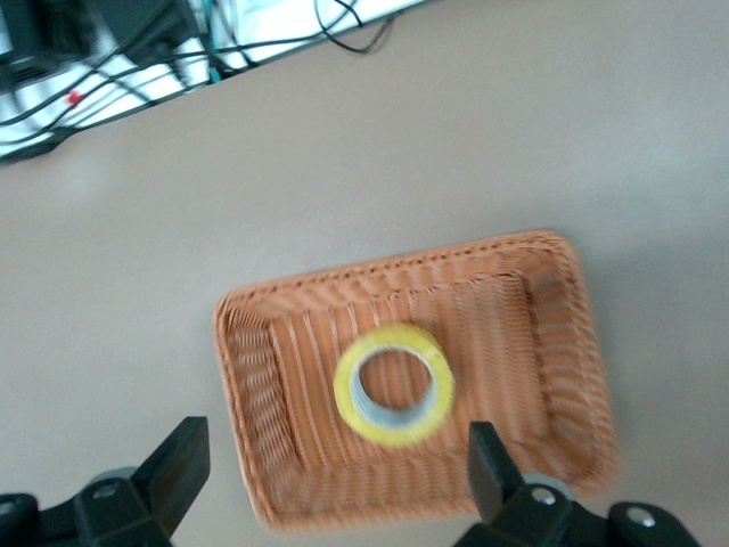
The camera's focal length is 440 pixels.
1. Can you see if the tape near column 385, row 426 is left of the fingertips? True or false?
False.
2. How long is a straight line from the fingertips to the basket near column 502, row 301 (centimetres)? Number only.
32.4
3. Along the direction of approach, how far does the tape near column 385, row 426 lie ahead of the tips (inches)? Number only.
10.1
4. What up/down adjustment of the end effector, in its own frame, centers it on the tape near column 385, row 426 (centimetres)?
down 10.5
